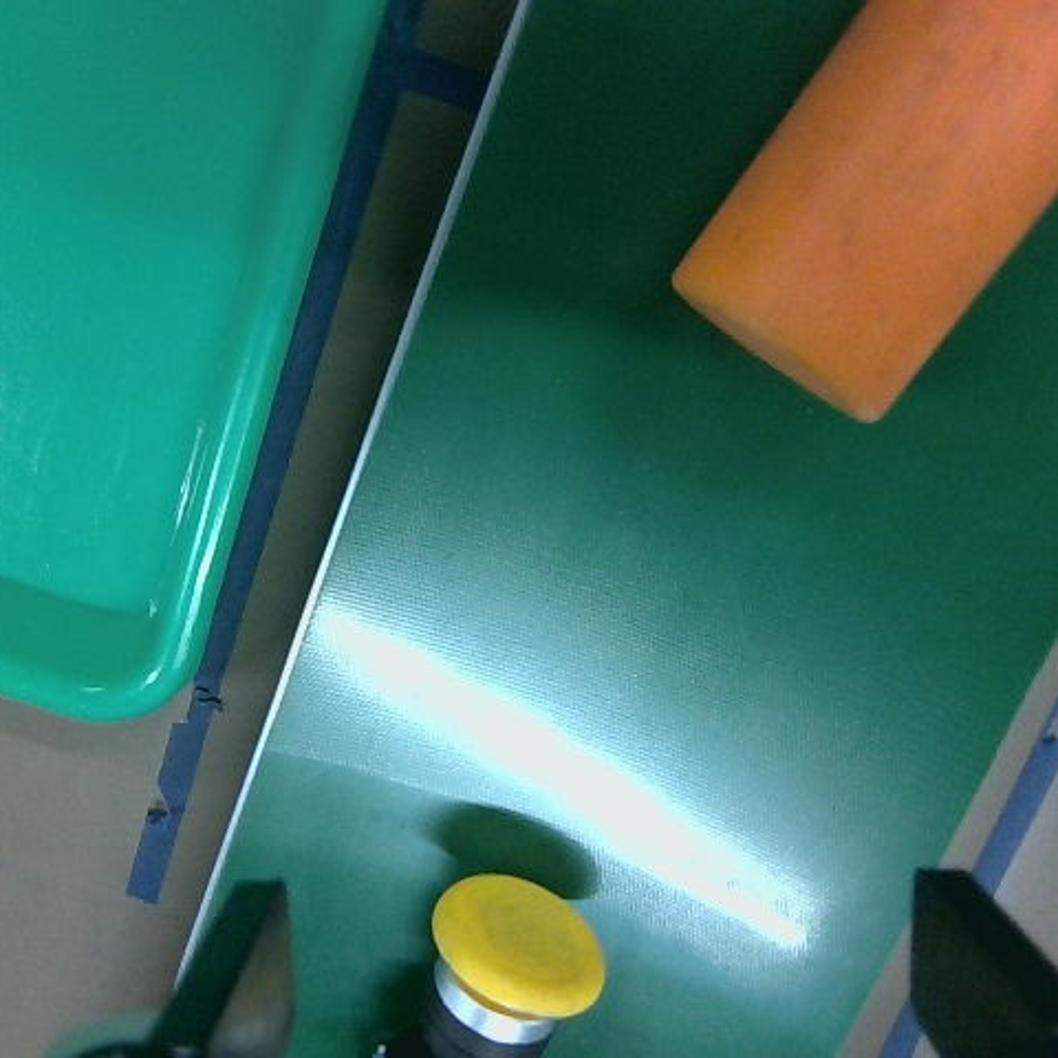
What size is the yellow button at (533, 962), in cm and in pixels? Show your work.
Actual size ≈ 3.8 cm
Edges: (454, 883), (581, 1011)
Size in pixels = √((581 − 454)² + (1011 − 883)²) = 180 px
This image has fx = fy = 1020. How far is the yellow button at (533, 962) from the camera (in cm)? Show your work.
Depth = focal length × actual size / size in pixels = 1020 × 3.8 / 180 = 21.5 cm
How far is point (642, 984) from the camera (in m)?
0.23
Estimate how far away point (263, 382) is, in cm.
24.4
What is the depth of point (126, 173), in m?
0.26
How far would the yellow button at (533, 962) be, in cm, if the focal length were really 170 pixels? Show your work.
Depth = focal length × actual size / size in pixels = 170 × 3.8 / 180 = 3.6 cm
